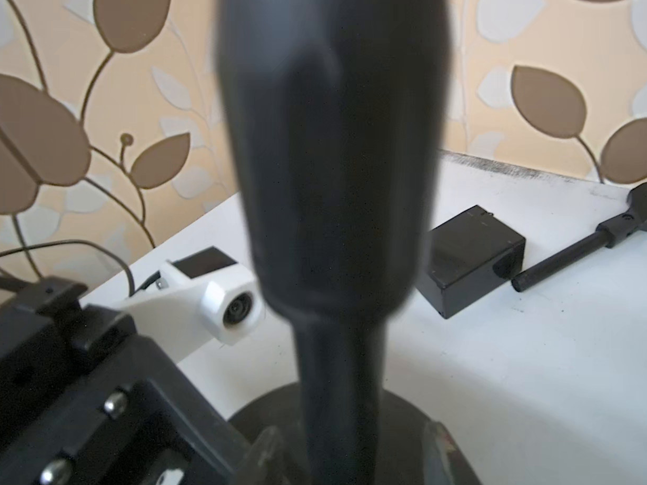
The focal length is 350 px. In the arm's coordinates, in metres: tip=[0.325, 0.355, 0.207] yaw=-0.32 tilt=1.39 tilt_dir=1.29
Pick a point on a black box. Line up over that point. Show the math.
Black box: pixel (478, 249)
Spot straight below the gripper: (349, 447)
Error right in the image: about 0.100 m
Error up in the image: about 0.235 m
Image right, in the arm's axes = (cos(yaw), sin(yaw)) = (cos(-0.32), sin(-0.32)) = (0.949, -0.315)
Image up, in the arm's axes = (-sin(yaw), cos(yaw)) = (0.315, 0.949)
Move = error right * image right + error up * image up = 0.100 * (0.949, -0.315) + 0.235 * (0.315, 0.949) = (0.169, 0.192) m
Goal = tip + move = (0.325, 0.355) + (0.169, 0.192) = (0.494, 0.547) m
Length of the move = sqrt(0.169^2 + 0.192^2) = 0.256 m
Lined up before the move (within 0.02 m)? 0.256 >= 0.02, so no
